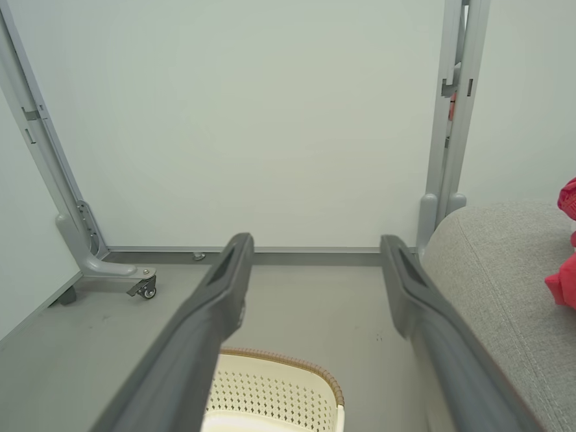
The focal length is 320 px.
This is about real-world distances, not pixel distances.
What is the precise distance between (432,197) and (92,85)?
0.848 m

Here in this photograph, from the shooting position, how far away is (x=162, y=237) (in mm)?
942

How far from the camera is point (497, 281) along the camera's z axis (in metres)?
0.333

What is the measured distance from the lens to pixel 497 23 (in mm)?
571

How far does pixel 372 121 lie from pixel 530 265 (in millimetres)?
463

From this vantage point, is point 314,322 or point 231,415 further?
point 314,322

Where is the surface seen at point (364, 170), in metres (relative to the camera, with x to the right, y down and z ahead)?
(0.185, -0.109, 0.753)

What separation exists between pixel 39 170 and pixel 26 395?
48.7 centimetres

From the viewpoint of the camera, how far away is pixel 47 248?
77.8cm

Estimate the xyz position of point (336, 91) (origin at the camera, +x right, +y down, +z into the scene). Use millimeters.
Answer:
(107, -269, 683)

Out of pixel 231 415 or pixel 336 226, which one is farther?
pixel 336 226

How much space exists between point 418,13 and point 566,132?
0.407 m

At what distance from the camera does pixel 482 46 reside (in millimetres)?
593

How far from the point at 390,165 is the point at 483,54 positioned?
28.4 cm

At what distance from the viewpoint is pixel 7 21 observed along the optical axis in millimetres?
702

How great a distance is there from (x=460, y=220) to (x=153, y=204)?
763mm

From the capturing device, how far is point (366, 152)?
28.84 inches

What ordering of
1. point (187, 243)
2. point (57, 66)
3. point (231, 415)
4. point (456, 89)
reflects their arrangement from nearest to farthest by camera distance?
point (231, 415)
point (456, 89)
point (57, 66)
point (187, 243)

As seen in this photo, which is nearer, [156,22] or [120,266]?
[156,22]

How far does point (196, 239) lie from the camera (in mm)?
927

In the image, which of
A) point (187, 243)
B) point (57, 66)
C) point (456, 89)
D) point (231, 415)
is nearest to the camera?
point (231, 415)

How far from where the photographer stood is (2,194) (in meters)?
0.674

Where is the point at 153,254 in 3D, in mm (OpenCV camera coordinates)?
(-422, 122, 1022)
